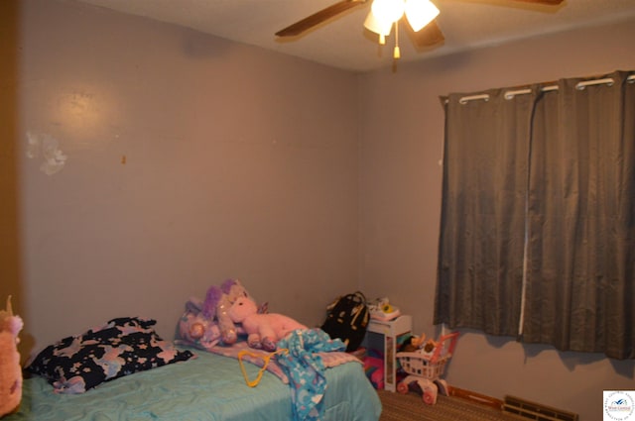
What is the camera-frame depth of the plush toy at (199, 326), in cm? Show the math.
Edge pixels: (200, 300), (200, 347)
True size across the view ≈ 29.5 cm
Apparent size = 347 − 300 = 47 px
Focal length ≈ 510 px
Distance = focal length × true size / apparent size = 510 × 29.5 / 47 = 320.1 cm
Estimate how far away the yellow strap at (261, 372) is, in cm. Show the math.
Edge pixels: (239, 351), (285, 351)
True size across the view ≈ 25.5 cm
Apparent size = 285 − 239 = 46 px
Distance = focal length × true size / apparent size = 510 × 25.5 / 46 = 282.7 cm
